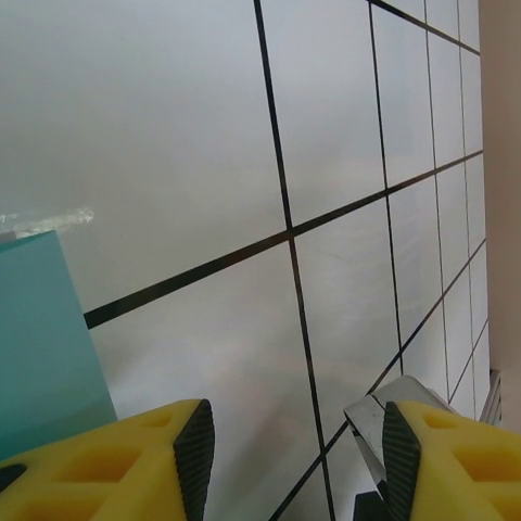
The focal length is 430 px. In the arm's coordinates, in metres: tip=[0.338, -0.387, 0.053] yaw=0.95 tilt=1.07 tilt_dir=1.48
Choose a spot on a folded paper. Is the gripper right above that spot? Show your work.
Folded paper: pixel (12, 347)
Going straight down, the gripper lands at: (164, 388)
Gap right in the image ≈ -0.039 m
Gap up in the image ≈ 0.018 m
Image right, in the arm's axes = (cos(yaw), sin(yaw)) = (cos(0.95), sin(0.95)) = (0.582, 0.813)
Image up, in the arm's axes = (-sin(yaw), cos(yaw)) = (-0.813, 0.582)
Move = gap right · image right + gap up · image up = -0.039 · (0.582, 0.813) + 0.018 · (-0.813, 0.582) = (-0.037, -0.021) m
New position = tip + move = (0.338, -0.387) + (-0.037, -0.021) = (0.301, -0.408) m
Distance to move = √((-0.037)² + (-0.021)²) = 0.043 m
Lined up (within 0.02 m)? 0.043 ≥ 0.02, so no
